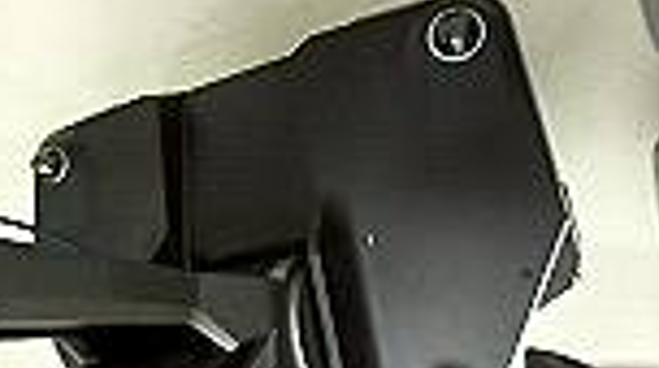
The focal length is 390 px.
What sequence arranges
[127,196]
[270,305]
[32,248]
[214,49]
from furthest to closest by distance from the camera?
[214,49] → [127,196] → [270,305] → [32,248]

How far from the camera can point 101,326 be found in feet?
0.743

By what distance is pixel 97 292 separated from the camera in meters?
0.212

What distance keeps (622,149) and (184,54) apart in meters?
0.791

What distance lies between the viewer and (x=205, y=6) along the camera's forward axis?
2.596ft

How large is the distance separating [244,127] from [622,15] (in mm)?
571

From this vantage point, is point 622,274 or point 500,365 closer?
point 500,365

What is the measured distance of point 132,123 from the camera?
506 mm

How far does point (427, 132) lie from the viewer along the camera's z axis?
14.89 inches

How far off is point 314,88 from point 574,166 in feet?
1.393

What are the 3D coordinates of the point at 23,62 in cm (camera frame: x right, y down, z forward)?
(-70.8, -28.2, 92.2)

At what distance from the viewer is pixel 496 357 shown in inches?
13.30

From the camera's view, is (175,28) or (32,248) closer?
(32,248)

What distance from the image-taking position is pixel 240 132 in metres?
0.494

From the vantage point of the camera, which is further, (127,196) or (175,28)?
(175,28)

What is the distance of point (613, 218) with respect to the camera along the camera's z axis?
56.6 centimetres

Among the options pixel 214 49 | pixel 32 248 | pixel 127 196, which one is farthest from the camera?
pixel 214 49

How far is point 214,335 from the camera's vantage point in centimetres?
25.8

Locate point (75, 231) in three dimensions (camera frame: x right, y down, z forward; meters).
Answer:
(-0.330, 0.062, 0.516)

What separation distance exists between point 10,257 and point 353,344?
27.4 centimetres

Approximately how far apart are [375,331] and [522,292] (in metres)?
0.136

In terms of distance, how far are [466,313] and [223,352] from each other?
0.690 ft

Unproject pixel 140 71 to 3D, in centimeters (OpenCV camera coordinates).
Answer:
(-39.6, -23.8, 83.3)
